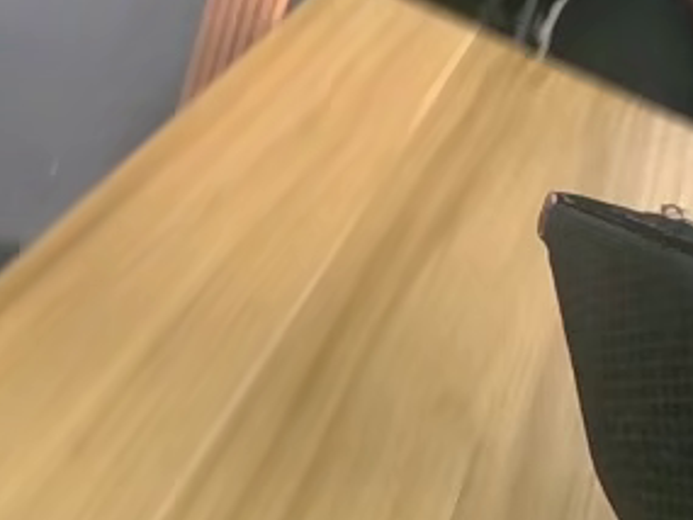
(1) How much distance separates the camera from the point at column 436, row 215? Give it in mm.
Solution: 467 millimeters
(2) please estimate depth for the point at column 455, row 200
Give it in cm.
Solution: 47.8 centimeters
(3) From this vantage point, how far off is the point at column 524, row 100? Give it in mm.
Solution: 554 millimeters
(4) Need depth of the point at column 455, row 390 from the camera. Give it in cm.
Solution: 38.9 centimeters
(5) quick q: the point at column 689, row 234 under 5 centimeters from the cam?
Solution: No
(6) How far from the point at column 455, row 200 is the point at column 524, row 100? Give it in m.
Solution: 0.108 meters
